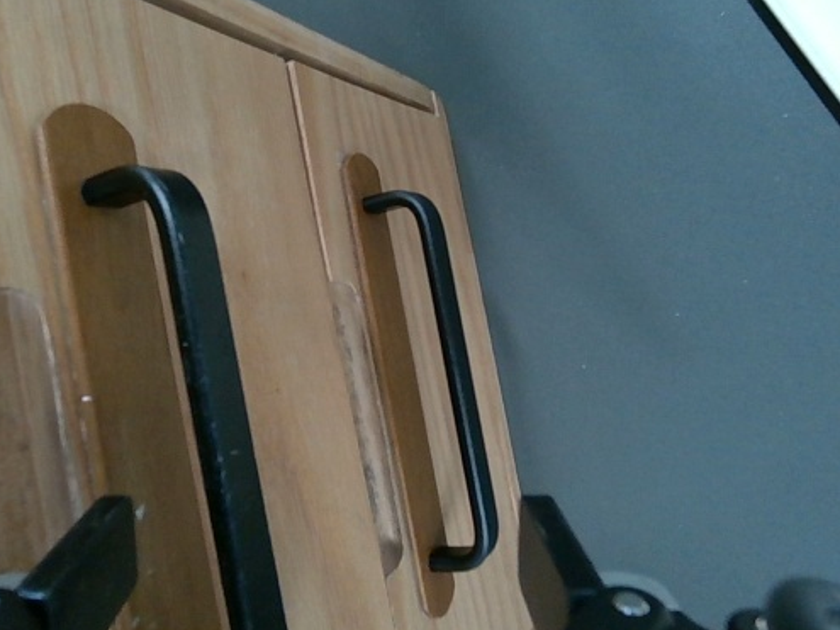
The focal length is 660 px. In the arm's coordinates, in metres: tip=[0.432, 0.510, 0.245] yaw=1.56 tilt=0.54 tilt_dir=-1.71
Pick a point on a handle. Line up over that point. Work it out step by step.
Handle: at (448, 557)
Going straight down, the gripper lands at: (574, 347)
Error right in the image ≈ -0.023 m
Error up in the image ≈ -0.074 m
Image right, in the arm's axes = (cos(yaw), sin(yaw)) = (cos(1.56), sin(1.56)) = (0.011, 1.000)
Image up, in the arm's axes = (-sin(yaw), cos(yaw)) = (-1.000, 0.011)
Move = error right × image right + error up × image up = -0.023 × (0.011, 1.000) + (-0.074) × (-1.000, 0.011) = (0.074, -0.024) m
New position = tip + move = (0.432, 0.510) + (0.074, -0.024) = (0.506, 0.486) m
Distance to move = √(0.074² + (-0.024)²) = 0.078 m
Lined up to begin with (within 0.02 m)? 0.078 ≥ 0.02, so no
